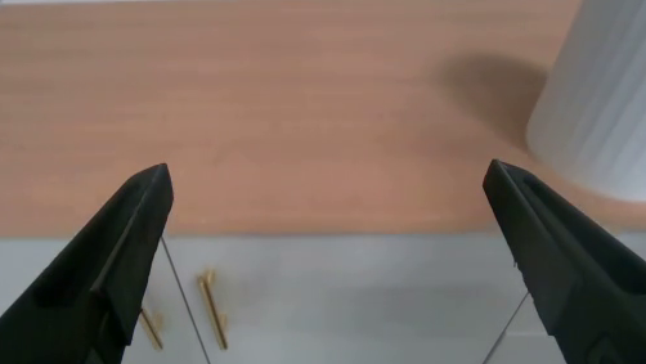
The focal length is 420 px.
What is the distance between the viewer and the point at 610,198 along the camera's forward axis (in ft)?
1.34

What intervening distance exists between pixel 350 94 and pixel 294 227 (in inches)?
9.64

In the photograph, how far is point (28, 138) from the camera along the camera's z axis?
18.53 inches

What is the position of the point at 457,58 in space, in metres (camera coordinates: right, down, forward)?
(0.204, -0.188, 0.650)

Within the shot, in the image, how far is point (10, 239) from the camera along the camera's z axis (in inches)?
14.26

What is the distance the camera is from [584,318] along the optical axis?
0.281ft

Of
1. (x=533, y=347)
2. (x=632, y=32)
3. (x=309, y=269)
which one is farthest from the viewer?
(x=533, y=347)

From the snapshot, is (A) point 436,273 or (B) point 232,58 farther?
(B) point 232,58

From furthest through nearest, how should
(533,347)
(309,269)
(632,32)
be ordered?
(533,347)
(309,269)
(632,32)

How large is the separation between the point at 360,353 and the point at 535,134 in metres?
0.38

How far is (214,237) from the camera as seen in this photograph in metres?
0.38

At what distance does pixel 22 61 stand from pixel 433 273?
0.67 meters

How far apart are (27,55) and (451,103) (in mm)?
640

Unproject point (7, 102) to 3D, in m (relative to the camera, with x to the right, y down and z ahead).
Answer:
(-0.418, -0.106, 0.530)

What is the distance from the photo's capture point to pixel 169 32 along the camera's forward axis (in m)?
0.70

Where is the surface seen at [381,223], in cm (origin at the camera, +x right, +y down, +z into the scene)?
(5.3, 3.7, 38.4)

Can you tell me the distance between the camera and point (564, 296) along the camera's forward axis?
9.2 cm

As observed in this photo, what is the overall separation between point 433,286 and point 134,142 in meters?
0.38

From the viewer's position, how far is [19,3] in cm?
81.4

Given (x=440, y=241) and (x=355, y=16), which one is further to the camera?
(x=355, y=16)

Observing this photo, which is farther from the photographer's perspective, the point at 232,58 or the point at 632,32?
the point at 232,58

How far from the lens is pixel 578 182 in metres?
0.42

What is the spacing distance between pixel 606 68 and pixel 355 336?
41.4cm
